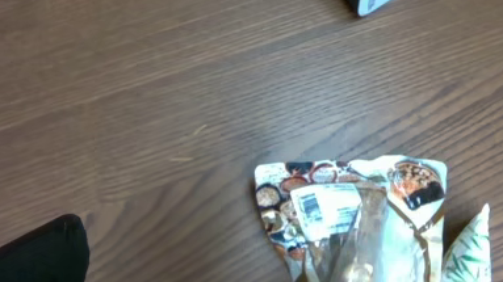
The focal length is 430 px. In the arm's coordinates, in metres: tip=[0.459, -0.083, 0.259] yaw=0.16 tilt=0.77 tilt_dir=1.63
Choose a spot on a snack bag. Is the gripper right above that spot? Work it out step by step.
Snack bag: pixel (352, 214)
Going straight down, the gripper lands at: (271, 229)
Error right in the picture ≈ 0.057 m
Error up in the picture ≈ 0.011 m
Picture right, in the arm's axes = (cos(yaw), sin(yaw)) = (cos(0.16), sin(0.16)) = (0.987, 0.159)
Picture up, in the arm's axes = (-sin(yaw), cos(yaw)) = (-0.159, 0.987)
Move = error right × picture right + error up × picture up = 0.057 × (0.987, 0.159) + 0.011 × (-0.159, 0.987) = (0.055, 0.020) m
Target = tip + move = (0.459, -0.083) + (0.055, 0.020) = (0.514, -0.063) m
Length of the move = √(0.055² + 0.020²) = 0.059 m
Lined up (within 0.02 m)? 0.059 ≥ 0.02, so no
